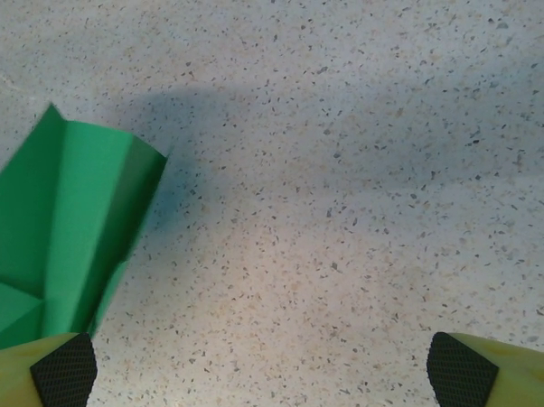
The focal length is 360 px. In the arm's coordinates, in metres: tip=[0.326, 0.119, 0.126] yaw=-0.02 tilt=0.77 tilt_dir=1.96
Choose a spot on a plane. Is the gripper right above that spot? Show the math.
Plane: at (57, 245)
Going straight down, the gripper lands at: (335, 325)
Gap right in the image ≈ -0.132 m
Gap up in the image ≈ 0.043 m
Image right, in the arm's axes = (cos(yaw), sin(yaw)) = (cos(-0.02), sin(-0.02)) = (1.000, -0.020)
Image up, in the arm's axes = (-sin(yaw), cos(yaw)) = (0.020, 1.000)
Move = gap right * image right + gap up * image up = -0.132 * (1.000, -0.020) + 0.043 * (0.020, 1.000) = (-0.131, 0.046) m
Goal = tip + move = (0.326, 0.119) + (-0.131, 0.046) = (0.195, 0.165) m
Distance to move = sqrt((-0.131)^2 + 0.046^2) = 0.139 m
Lined up (within 0.02 m)? 0.139 >= 0.02, so no
